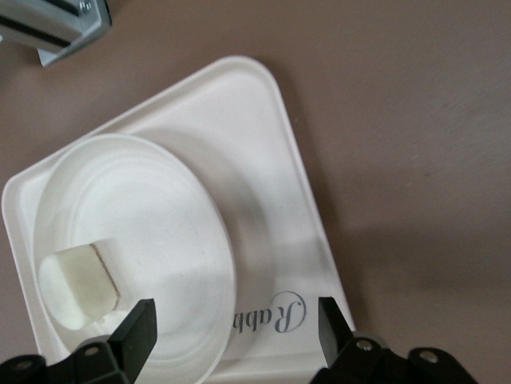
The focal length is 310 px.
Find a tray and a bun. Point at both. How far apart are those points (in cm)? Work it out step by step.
Tray: at (263, 160), depth ≈ 20.7 cm
Bun: at (76, 284), depth ≈ 24.1 cm
Difference across the image ≈ 17.4 cm
Depth difference = 24.1 - 20.7 = 3.4 cm
Distance = √(difference across the image² + depth difference²) = √(17.4² + 3.4²) = 17.7 cm
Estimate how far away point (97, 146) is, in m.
0.24
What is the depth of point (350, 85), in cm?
18.5
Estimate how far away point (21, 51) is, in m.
0.30
